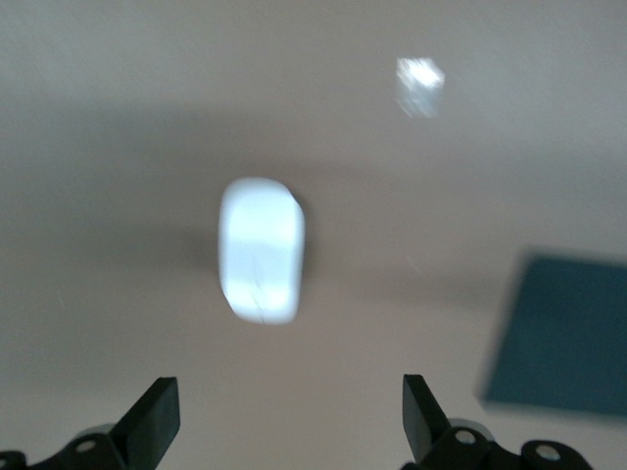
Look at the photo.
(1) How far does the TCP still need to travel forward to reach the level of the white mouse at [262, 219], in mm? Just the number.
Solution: 142
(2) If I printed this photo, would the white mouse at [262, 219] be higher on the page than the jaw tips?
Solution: yes
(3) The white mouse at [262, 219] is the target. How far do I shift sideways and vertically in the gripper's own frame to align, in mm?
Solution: left by 33; up by 65
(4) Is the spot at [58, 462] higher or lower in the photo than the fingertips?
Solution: lower
